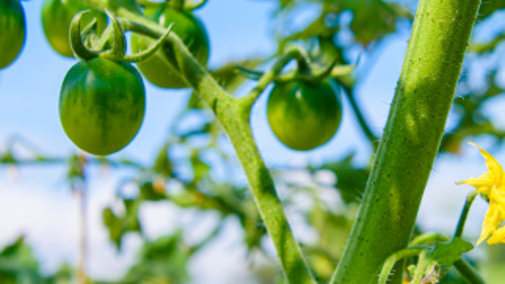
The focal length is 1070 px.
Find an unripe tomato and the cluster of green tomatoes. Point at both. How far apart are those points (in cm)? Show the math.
Unripe tomato: at (102, 105), depth: about 27.3 cm
Cluster of green tomatoes: at (82, 40), depth: about 28.0 cm
Offset across the image: about 1.9 cm
Depth offset = 28.0 - 27.3 = 0.7 cm
Total distance = sqrt(offset across the image^2 + depth offset^2) = sqrt(1.9^2 + 0.7^2) = 2.0 cm
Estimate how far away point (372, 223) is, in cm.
28.1
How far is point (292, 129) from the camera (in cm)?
32.5
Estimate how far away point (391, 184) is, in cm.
27.9
